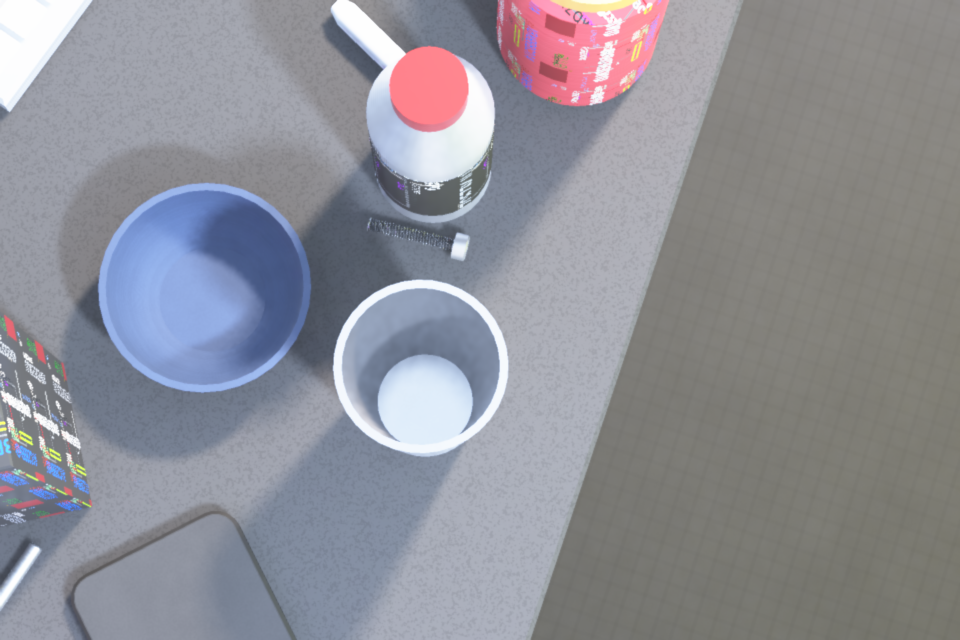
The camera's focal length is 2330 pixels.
**Question:** I'd like the distance from the camera to the bolt @ (x=419, y=236).
**Answer:** 99.7 cm.

**Question:** please estimate depth for the cup @ (x=420, y=367)
**Answer:** The cup @ (x=420, y=367) sits about 99.3 cm away.

**Question:** Looking at this photo, what's the depth of the plug @ (x=366, y=33)?
**Answer:** I'd estimate 100.7 cm.

**Question:** how far between point (x=290, y=173) and the plug @ (x=366, y=33)
**Answer:** Just about 6.9 cm.

**Question:** Work out how far the bottle @ (x=431, y=134) is from the camera's viewpoint.
**Answer:** 89.2 cm from the camera.

